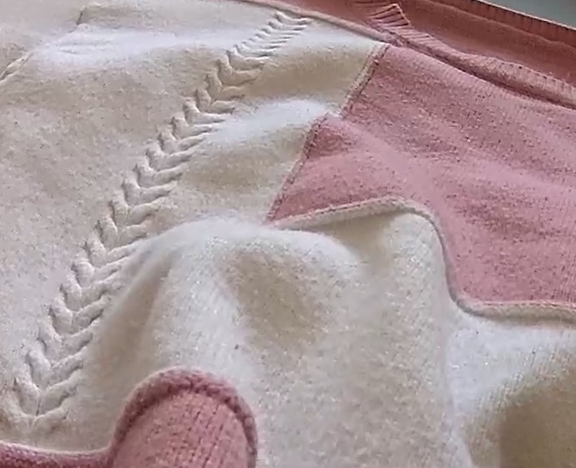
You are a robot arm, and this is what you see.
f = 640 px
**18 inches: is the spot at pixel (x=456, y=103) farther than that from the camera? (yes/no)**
No.

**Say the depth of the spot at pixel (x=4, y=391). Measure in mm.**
165 millimeters.

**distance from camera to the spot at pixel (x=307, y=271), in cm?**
16.5 centimeters.

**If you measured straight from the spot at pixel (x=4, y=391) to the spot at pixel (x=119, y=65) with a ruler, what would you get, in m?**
0.157 meters.

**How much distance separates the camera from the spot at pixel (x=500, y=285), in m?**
0.182 meters.

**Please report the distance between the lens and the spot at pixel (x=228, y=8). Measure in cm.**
36.0 centimeters.

